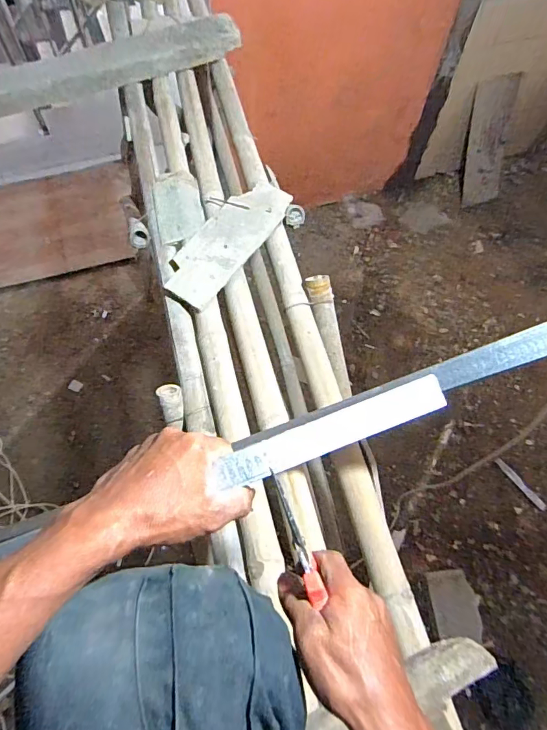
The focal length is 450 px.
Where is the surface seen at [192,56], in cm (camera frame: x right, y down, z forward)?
(-22.7, -86.8, 126.0)

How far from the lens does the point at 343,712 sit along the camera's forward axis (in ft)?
0.989

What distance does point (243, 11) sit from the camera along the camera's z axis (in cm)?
224.6

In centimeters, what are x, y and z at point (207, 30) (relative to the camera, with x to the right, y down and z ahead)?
(-18.9, -95.1, 127.6)

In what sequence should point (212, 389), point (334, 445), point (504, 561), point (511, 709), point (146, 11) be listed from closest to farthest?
1. point (334, 445)
2. point (212, 389)
3. point (146, 11)
4. point (511, 709)
5. point (504, 561)

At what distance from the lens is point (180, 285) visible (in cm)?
90.8

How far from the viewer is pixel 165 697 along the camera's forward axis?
0.865ft

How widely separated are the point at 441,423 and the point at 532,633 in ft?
3.540

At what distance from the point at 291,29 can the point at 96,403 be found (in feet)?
7.494

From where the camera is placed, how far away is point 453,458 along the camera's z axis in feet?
8.194

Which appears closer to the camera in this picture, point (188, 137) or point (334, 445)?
point (334, 445)

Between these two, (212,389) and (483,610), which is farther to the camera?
(483,610)

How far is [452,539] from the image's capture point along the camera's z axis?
2.302 m

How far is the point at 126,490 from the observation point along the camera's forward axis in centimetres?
32.1

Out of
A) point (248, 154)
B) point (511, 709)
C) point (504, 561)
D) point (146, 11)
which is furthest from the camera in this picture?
point (504, 561)

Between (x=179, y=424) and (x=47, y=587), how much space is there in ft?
1.828

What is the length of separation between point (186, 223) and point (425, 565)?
2.056 metres

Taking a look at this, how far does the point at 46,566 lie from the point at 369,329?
107.93 inches

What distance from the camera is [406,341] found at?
274.9cm

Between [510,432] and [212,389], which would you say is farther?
[510,432]

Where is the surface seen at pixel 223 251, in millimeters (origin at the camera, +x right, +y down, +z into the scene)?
(-107, -242, 952)

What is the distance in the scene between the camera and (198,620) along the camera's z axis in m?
0.288

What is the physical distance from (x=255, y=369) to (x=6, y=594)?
2.024 feet
